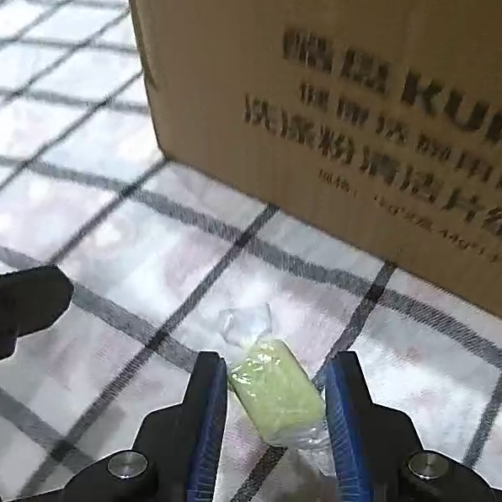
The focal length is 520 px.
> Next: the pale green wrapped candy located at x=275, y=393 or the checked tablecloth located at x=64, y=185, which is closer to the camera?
The pale green wrapped candy
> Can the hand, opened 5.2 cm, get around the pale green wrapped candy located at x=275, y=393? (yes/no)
Yes
